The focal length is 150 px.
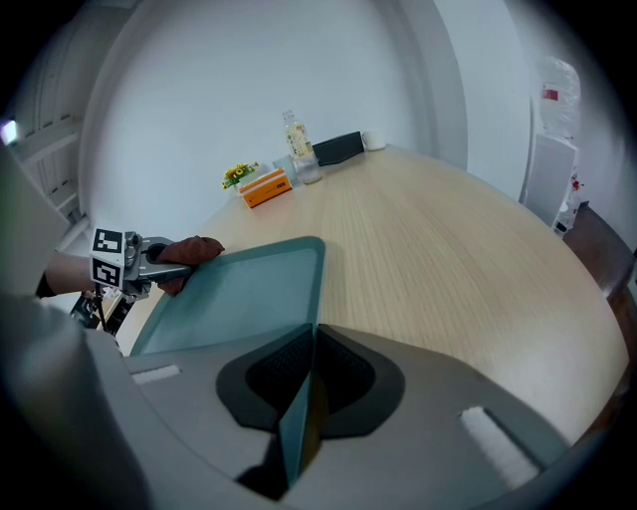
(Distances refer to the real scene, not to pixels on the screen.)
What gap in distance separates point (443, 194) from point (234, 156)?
1.04 metres

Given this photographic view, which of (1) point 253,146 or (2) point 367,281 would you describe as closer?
(2) point 367,281

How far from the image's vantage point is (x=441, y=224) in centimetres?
14.6

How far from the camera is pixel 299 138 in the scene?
1.141 ft

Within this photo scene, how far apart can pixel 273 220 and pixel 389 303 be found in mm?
282

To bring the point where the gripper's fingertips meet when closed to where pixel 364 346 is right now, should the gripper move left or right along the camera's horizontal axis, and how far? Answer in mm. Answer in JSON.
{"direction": "right", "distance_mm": 33}

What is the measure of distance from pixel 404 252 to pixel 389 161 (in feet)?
1.27

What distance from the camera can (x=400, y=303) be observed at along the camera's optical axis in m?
0.10

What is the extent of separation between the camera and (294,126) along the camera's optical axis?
1.078ft

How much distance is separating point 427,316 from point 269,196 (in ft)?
1.62

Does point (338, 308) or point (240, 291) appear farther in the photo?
point (240, 291)

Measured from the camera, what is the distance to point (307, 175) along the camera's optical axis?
0.42 metres

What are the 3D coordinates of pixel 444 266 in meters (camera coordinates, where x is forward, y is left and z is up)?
(0.111, -0.113, -0.012)

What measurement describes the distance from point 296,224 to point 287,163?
0.39 metres

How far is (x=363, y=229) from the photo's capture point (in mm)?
188

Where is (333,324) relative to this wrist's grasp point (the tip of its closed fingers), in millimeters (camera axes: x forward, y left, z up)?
(5, -20, -3)

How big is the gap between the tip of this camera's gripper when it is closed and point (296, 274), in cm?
6.3

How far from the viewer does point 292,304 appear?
0.14m

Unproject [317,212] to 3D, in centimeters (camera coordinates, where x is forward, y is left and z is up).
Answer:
(27.1, 0.2, 7.5)

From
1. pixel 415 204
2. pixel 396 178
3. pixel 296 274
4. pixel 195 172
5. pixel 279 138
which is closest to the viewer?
pixel 296 274

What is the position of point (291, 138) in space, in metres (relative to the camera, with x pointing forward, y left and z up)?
(0.349, 0.073, 0.314)

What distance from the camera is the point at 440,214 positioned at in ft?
0.52

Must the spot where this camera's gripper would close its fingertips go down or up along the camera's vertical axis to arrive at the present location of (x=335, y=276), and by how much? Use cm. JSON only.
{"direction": "up", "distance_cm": 3.0}

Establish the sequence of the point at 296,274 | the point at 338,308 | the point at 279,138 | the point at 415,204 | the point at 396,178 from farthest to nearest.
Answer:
the point at 279,138 → the point at 396,178 → the point at 415,204 → the point at 296,274 → the point at 338,308

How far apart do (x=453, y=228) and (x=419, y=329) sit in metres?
0.13

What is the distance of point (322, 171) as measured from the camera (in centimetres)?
52.1
